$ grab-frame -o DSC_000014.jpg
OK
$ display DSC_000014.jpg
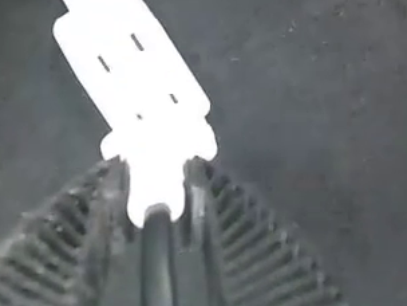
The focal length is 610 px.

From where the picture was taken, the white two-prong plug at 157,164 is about 13.4 centimetres away.
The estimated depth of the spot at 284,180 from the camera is 21.9 centimetres.
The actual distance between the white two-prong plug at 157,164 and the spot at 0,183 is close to 8.8 centimetres.
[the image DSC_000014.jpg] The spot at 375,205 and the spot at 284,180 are 3.7 centimetres apart.
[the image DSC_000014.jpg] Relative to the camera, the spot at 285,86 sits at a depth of 21.1 centimetres.
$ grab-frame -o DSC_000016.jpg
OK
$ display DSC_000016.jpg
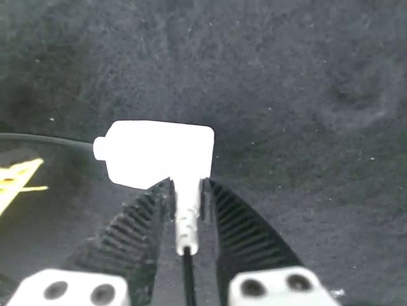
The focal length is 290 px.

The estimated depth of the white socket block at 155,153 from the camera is 14.0 centimetres.
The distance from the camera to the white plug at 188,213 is 12.0 centimetres.
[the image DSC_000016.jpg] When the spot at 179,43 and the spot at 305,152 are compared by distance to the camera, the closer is the spot at 179,43.
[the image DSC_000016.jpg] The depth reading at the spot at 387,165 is 13.9 centimetres.
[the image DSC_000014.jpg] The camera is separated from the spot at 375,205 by 22.8 centimetres.
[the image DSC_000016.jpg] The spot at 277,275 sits 7.8 centimetres from the camera.
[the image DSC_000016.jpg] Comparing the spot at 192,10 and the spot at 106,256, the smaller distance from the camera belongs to the spot at 106,256.
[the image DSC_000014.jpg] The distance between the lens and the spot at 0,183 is 20.2 centimetres.
